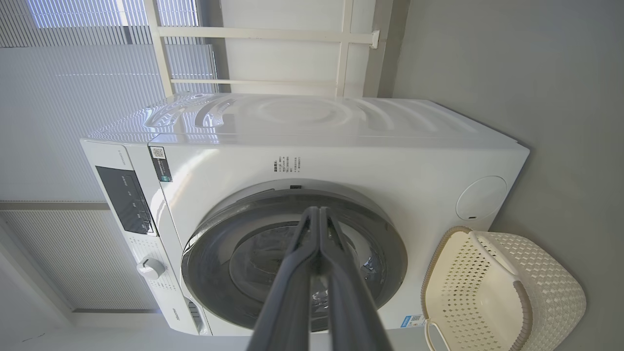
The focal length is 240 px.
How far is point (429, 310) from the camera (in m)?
0.548
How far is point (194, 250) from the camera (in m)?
0.423
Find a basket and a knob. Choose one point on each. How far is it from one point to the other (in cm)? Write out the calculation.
Basket: at (503, 298), depth ≈ 50.0 cm
Knob: at (150, 268), depth ≈ 49.4 cm
Offset across the image ≈ 75.8 cm
Depth offset = 50.0 - 49.4 = 0.6 cm
Total distance = sqrt(offset across the image^2 + depth offset^2) = sqrt(75.8^2 + 0.6^2) = 75.8 cm
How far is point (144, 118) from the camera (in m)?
0.472
